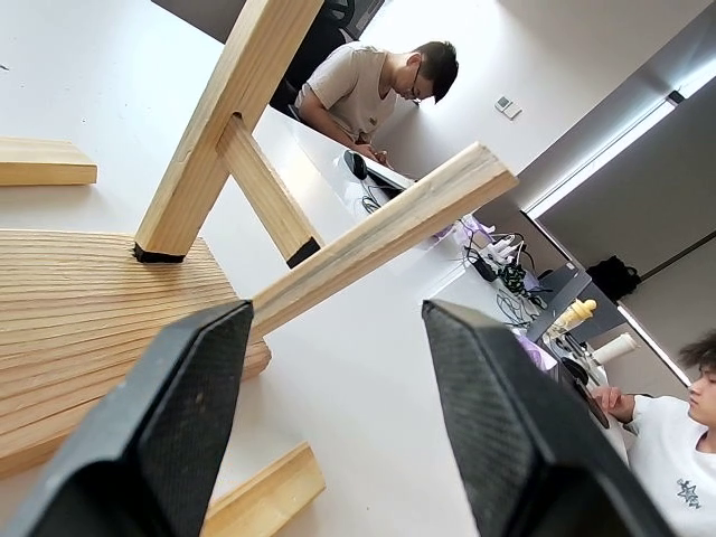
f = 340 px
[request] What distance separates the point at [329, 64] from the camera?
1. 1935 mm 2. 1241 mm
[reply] 2
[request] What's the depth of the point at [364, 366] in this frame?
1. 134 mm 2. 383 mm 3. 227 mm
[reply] 2
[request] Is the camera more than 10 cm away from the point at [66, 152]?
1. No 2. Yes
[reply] 2
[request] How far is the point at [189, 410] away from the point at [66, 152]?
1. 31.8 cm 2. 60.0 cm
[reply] 1
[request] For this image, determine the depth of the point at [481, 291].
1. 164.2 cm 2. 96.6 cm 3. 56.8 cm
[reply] 2
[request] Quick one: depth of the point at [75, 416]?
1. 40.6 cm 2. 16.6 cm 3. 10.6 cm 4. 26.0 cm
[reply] 2
